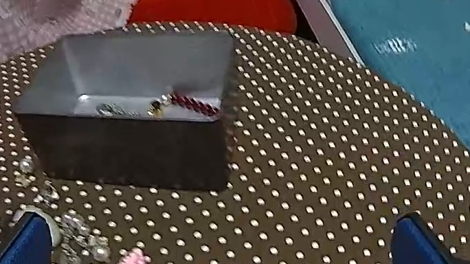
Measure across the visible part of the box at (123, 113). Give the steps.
Real size ≈ 11.7 cm
Endpoints: (119, 185), (128, 30)
Size in pixels = sqrt((128 - 119)^2 + (185 - 30)^2) = 155 px
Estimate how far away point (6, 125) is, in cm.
35.2
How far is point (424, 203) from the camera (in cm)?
25.9
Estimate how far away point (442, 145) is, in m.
0.294
